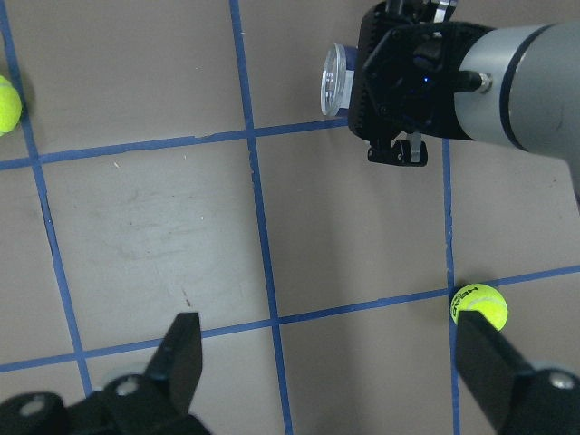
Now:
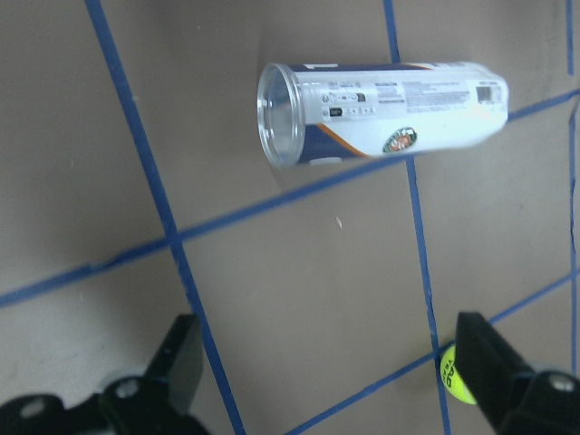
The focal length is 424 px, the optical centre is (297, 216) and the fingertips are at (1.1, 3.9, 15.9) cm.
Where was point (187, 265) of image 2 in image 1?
[256, 154]
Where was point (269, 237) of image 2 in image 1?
[318, 151]
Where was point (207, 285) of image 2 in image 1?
[267, 173]
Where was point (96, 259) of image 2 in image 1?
[198, 134]
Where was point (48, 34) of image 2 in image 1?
out of view
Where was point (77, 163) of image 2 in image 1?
[200, 69]
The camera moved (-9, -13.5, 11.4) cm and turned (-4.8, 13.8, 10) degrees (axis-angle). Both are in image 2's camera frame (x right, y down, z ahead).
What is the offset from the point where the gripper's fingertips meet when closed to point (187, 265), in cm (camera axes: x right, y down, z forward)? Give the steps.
In image 1: (256, 154)
Lens distortion: small
Without the rotation = (256, 154) rotated by (4.8, -13.8, -10) degrees = (133, 131)
Parallax in y = 131 - 265 = -134 px
Pixels from centre = 131 - 216 = -85 px
Depth = (focal length * move down - pixels from centre * move ahead) / parallax = (424 * (-13.5) - (-85) * 11.4) / (-134) = (-5724 - (-969)) / (-134) = -4755 / (-134) = 35.5 cm
Right of the camera = (x - centre x) * depth / focal length = (187 - 297) * 35.5 / 424 = -9.2 cm
Down from the camera = (y - centre y) * depth / focal length = (265 - 216) * 35.5 / 424 = 4.1 cm
Offset = (right, down, depth) - fingertips = (-9.2, 4.1, 35.5) - (1.1, 3.9, 15.9) = (-10.3, 0.2, 19.6) cm
Between the fingers? no
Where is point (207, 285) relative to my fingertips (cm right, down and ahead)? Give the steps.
In image 1: (267, 173)
Lens distortion: small
Without the rotation = (267, 173) rotated by (4.8, -13.8, -10) degrees = (149, 149)
Parallax in y = 149 - 285 = -136 px
Pixels from centre = 149 - 216 = -67 px
Depth = (focal length * move down - pixels from centre * move ahead) / parallax = (424 * (-13.5) - (-67) * 11.4) / (-136) = (-5724 - (-763.8)) / (-136) = -4960.2 / (-136) = 36.5 cm
Right of the camera = (x - centre x) * depth / focal length = (207 - 297) * 36.5 / 424 = -7.7 cm
Down from the camera = (y - centre y) * depth / focal length = (285 - 216) * 36.5 / 424 = 5.9 cm
Offset = (right, down, depth) - fingertips = (-7.7, 5.9, 36.5) - (1.1, 3.9, 15.9) = (-8.8, 2.0, 20.6) cm
Between the fingers? no
